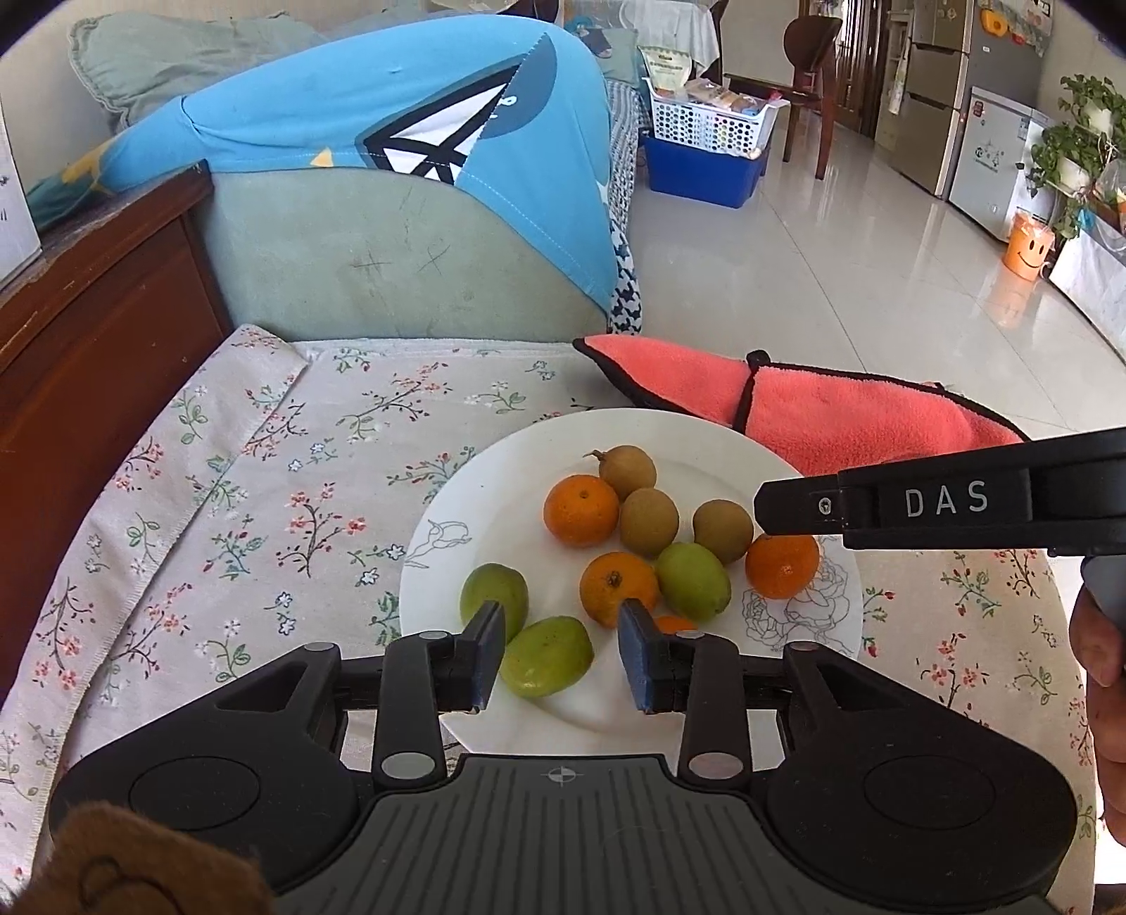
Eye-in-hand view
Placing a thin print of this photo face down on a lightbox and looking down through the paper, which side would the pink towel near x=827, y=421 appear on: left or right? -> left
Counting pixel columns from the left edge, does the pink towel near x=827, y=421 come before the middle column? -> no
